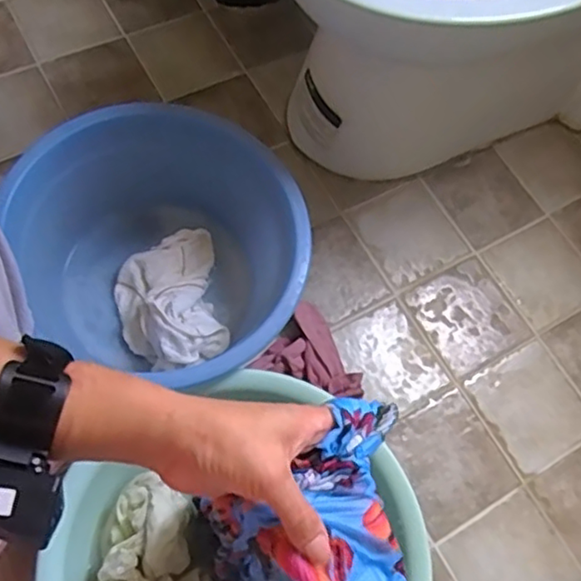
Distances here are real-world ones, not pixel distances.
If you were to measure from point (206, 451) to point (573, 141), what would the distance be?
0.984m

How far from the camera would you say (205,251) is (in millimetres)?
887

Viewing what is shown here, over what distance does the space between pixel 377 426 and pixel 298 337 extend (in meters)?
0.441

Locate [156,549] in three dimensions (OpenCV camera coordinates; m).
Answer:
(-0.139, 0.268, 0.646)

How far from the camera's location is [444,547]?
2.627 feet

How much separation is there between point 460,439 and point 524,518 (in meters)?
0.122

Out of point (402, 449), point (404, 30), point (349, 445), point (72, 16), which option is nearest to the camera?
point (349, 445)

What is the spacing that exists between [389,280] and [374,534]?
1.970 ft

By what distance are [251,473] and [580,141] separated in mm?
991

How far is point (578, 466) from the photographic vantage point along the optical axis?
0.868 metres

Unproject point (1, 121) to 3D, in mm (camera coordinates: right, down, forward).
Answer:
(-465, -272, 971)

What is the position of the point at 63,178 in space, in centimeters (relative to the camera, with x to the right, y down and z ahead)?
(-28.9, -14.3, 77.7)

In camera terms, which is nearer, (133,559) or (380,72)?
(133,559)

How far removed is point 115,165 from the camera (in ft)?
2.629

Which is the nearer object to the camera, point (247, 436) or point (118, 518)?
point (247, 436)

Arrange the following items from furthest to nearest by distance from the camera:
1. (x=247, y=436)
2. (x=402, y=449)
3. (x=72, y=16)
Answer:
(x=72, y=16)
(x=402, y=449)
(x=247, y=436)

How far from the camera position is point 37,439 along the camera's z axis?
322mm

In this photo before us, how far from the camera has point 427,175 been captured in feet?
3.343

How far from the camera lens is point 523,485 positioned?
2.783ft

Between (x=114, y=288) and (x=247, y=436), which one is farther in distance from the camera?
(x=114, y=288)

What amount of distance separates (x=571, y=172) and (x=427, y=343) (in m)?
0.407

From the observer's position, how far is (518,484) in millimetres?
848

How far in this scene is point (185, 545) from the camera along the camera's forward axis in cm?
66.8
